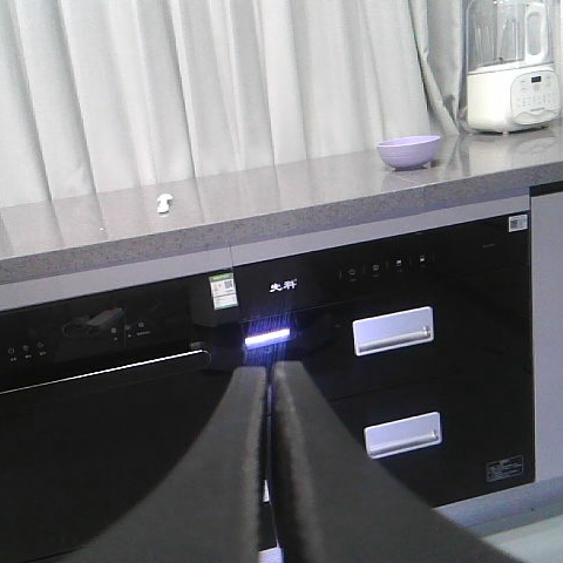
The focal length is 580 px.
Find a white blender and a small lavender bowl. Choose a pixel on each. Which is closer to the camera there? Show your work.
White blender: at (510, 81), depth ≈ 149.2 cm
Small lavender bowl: at (404, 153), depth ≈ 120.9 cm
Compare the depths: 120.9 < 149.2
Closer: small lavender bowl
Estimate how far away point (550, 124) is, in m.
1.60
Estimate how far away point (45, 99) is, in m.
1.51
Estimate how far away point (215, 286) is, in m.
1.06
